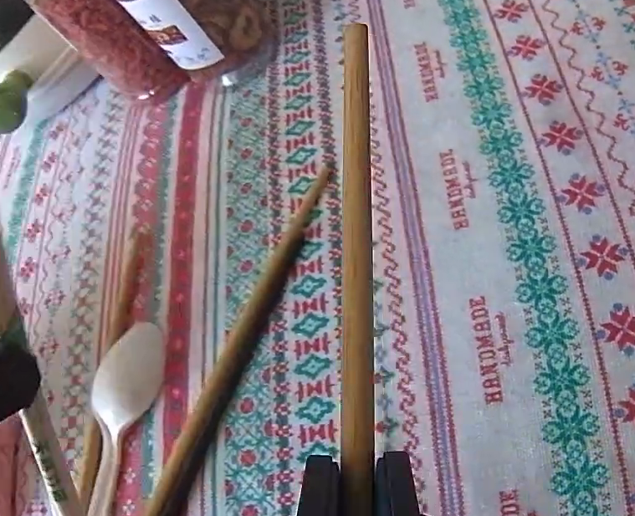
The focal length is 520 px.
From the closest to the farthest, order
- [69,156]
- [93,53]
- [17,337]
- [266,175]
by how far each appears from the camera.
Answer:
[17,337] < [266,175] < [93,53] < [69,156]

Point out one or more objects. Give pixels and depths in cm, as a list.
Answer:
- white spoon (126,385): 26.5 cm
- single wooden chopstick (355,242): 13.5 cm

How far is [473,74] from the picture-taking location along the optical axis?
10.64 inches

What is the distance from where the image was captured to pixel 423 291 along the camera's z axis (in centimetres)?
23.2

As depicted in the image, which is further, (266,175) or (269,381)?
(266,175)

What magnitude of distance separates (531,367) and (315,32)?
0.743 ft

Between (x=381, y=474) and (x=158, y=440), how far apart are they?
180 millimetres

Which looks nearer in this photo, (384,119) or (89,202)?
(384,119)

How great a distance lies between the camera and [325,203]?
27.6 cm

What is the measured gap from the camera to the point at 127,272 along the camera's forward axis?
314 millimetres

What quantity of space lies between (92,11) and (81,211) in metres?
0.12

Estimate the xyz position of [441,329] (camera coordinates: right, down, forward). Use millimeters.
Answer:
(45, 26, 221)

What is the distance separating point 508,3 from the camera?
0.924 ft

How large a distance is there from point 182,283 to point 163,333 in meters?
0.03

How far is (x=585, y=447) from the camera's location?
0.581 ft

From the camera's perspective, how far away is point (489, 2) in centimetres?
28.7

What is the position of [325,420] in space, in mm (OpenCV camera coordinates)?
(3, 60, 226)

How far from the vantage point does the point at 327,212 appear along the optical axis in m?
0.27
